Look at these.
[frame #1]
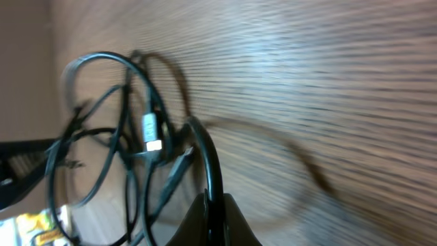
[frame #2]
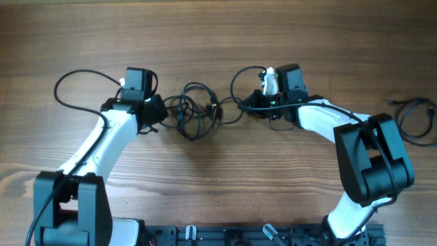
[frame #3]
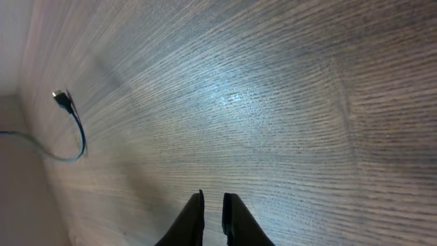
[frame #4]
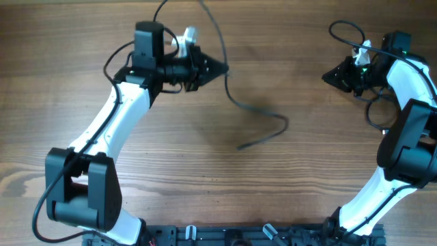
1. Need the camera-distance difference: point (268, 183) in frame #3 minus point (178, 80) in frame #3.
-36 millimeters
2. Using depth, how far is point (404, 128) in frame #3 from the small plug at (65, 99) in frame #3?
498 millimeters
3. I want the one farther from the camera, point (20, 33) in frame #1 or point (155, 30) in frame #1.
point (20, 33) in frame #1
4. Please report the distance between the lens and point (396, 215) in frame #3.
110 millimeters
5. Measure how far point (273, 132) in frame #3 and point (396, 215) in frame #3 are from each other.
75 millimeters
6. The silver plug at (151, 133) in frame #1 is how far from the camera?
186 millimeters
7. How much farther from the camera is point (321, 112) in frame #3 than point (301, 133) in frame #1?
22 millimeters
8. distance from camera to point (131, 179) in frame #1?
265 millimeters
